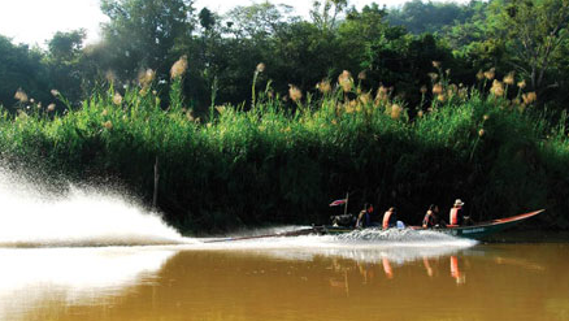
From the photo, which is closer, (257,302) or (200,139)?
(257,302)

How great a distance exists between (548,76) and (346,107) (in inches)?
1377

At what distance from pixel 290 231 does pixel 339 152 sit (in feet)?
11.9

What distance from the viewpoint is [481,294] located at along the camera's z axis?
9276mm

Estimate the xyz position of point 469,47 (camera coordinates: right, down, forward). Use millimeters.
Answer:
(13648, -8344, 51595)

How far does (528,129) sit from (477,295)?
462 inches

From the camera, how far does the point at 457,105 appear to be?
67.6 ft

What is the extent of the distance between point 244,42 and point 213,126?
106 feet

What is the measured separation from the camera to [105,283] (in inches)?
374

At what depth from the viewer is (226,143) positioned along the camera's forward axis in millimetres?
17052

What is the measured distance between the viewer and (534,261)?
508 inches

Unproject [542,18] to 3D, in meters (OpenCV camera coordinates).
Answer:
(17.76, -9.76, 48.34)

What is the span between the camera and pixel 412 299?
8.77m

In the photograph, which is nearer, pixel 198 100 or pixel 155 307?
pixel 155 307

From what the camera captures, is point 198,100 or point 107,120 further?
point 198,100

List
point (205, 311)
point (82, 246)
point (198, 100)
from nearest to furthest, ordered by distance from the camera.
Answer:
point (205, 311), point (82, 246), point (198, 100)

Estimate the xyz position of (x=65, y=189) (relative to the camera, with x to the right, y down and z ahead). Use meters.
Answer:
(-5.01, 0.65, 15.73)

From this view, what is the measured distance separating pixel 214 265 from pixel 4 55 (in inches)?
1695

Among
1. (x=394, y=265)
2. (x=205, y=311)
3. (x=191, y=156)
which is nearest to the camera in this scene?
(x=205, y=311)

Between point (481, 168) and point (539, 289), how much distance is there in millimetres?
9035

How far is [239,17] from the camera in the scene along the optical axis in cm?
5187

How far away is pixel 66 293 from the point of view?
8.79 metres

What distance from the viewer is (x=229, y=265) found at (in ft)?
37.5
